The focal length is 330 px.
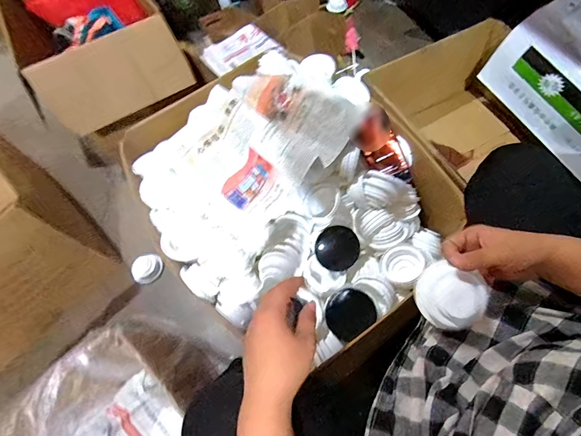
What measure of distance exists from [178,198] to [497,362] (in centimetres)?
60.3

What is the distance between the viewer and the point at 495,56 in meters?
0.956

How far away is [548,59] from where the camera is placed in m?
0.867

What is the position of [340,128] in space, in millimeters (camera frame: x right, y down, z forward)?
(100, -172, 637)

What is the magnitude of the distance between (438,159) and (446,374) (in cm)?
50.1

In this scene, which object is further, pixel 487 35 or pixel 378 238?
pixel 487 35

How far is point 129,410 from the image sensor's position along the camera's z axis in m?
0.695

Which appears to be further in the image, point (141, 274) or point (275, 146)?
point (141, 274)

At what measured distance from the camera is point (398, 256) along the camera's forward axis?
0.626 meters

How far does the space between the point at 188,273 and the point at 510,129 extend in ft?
3.637

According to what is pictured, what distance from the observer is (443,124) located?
1.284 m

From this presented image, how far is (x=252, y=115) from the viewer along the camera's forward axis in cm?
63.7

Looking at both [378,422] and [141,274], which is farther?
[141,274]

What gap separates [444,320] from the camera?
36.6 centimetres

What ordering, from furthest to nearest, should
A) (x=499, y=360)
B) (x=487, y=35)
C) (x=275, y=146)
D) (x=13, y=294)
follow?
(x=487, y=35), (x=13, y=294), (x=275, y=146), (x=499, y=360)

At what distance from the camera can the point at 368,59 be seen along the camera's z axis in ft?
4.873

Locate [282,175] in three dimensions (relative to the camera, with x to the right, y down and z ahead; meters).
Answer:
(-0.011, -0.077, 0.608)

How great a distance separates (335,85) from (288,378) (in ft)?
2.003

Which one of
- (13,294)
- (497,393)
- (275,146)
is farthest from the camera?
(13,294)

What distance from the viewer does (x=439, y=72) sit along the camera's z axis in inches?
45.50

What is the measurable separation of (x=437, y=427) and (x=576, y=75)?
0.985 m

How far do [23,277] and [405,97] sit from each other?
1.328 m

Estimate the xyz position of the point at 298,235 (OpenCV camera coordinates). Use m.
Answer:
(0.019, 0.033, 0.653)
